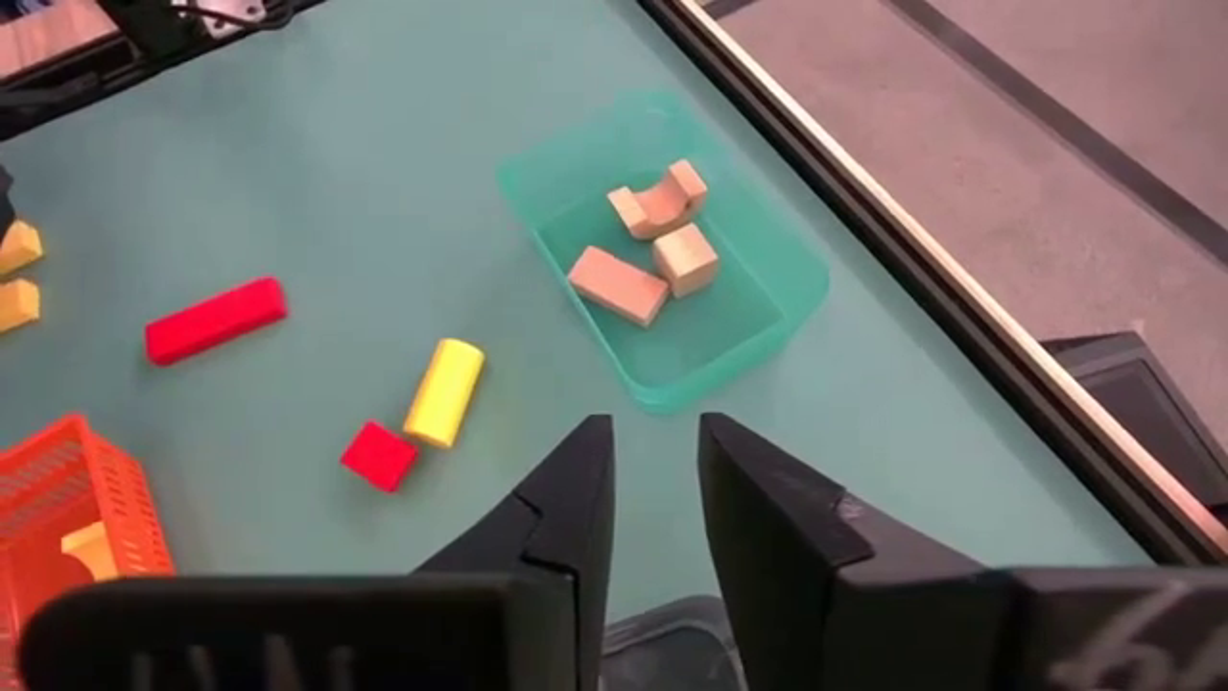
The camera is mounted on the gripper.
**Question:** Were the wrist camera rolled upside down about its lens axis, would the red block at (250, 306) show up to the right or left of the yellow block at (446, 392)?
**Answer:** right

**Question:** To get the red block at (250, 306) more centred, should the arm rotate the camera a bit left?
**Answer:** yes

